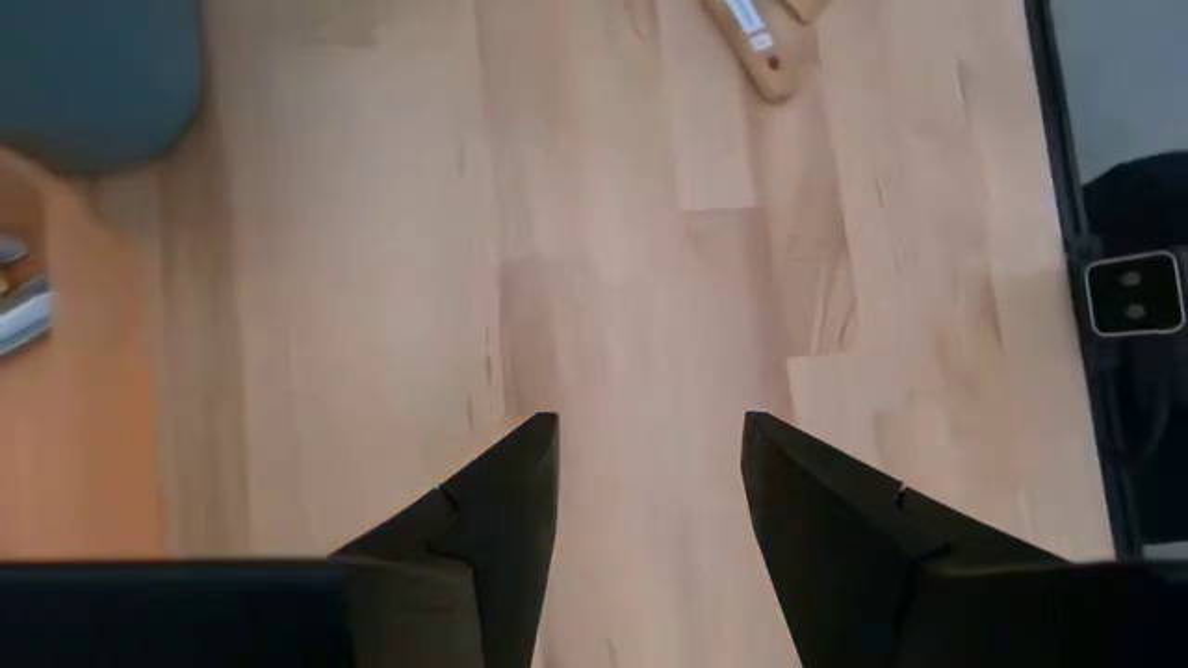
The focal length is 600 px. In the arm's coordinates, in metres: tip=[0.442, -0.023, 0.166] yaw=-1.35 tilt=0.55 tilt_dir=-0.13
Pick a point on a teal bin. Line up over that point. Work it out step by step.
Teal bin: at (101, 56)
Where the gripper would land: (547, 440)
Error right in the image ≈ -0.144 m
Error up in the image ≈ 0.114 m
Image right, in the arm's axes = (cos(yaw), sin(yaw)) = (cos(-1.35), sin(-1.35)) = (0.219, -0.976)
Image up, in the arm's axes = (-sin(yaw), cos(yaw)) = (0.976, 0.219)
Move = error right × image right + error up × image up = -0.144 × (0.219, -0.976) + 0.114 × (0.976, 0.219) = (0.080, 0.166) m
Target = tip + move = (0.442, -0.023) + (0.080, 0.166) = (0.522, 0.143) m
Length of the move = √(0.080² + 0.166²) = 0.184 m
Lined up before the move (within 0.02 m)? 0.184 ≥ 0.02, so no
